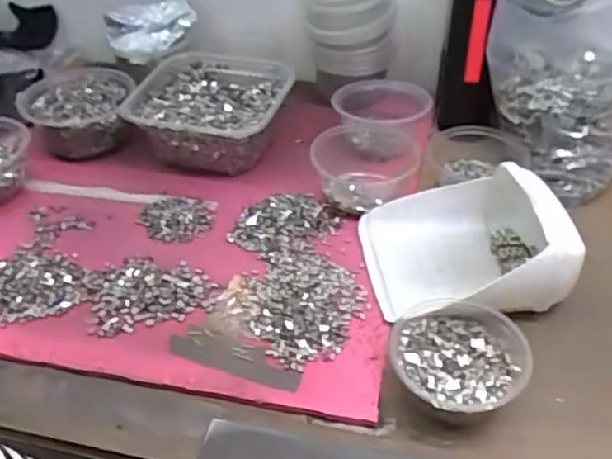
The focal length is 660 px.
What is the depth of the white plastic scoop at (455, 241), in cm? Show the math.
Edges: (359, 241), (583, 241)
Real span ≈ 21.0 cm
Span in pixels = 583 - 359 = 224 px
Depth = focal length · real span / span in pixels = 660 · 21.0 / 224 = 61.9 cm
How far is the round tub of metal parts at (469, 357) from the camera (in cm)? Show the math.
Edges: (388, 355), (532, 355)
Real span ≈ 11.7 cm
Span in pixels = 532 - 388 = 144 px
Depth = focal length · real span / span in pixels = 660 · 11.7 / 144 = 53.6 cm
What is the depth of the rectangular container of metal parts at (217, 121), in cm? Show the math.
Edges: (118, 109), (279, 109)
Real span ≈ 19.4 cm
Span in pixels = 279 - 118 = 161 px
Depth = focal length · real span / span in pixels = 660 · 19.4 / 161 = 79.5 cm
